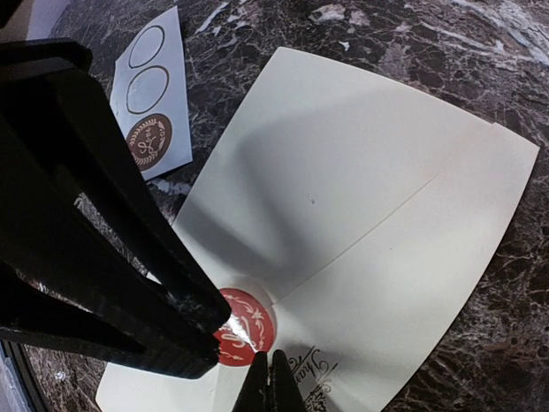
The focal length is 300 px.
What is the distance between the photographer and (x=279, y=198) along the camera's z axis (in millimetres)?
107

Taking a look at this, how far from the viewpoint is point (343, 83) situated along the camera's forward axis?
0.106 metres

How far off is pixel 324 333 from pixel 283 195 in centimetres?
4.9

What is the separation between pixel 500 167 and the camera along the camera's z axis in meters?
0.077

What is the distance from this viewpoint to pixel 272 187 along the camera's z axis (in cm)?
11.0

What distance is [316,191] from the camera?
0.102 m

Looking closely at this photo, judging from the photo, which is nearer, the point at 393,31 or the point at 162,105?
the point at 393,31

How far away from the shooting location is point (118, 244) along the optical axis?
0.145 meters

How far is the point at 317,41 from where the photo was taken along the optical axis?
0.115 meters

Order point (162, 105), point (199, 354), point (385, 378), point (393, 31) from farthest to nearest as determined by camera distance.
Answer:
1. point (162, 105)
2. point (393, 31)
3. point (385, 378)
4. point (199, 354)

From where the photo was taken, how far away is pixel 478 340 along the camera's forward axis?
0.235 ft

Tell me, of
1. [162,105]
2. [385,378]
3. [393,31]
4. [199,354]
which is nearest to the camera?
[199,354]

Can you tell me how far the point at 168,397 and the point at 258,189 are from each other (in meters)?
0.102

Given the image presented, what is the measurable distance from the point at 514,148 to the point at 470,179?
0.020m

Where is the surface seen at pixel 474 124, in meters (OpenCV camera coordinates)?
(0.066, -0.027, 0.083)

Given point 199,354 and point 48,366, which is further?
point 48,366

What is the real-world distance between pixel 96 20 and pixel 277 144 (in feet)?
0.929

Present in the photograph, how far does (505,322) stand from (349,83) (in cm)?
9.8

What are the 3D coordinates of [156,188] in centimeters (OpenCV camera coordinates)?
(-5.7, -0.8, 13.9)

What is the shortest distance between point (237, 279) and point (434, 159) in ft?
0.262

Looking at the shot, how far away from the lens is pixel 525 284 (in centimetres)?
6.8

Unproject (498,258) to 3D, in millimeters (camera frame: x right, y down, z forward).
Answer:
(68, 16, 74)

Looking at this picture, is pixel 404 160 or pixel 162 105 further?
pixel 162 105
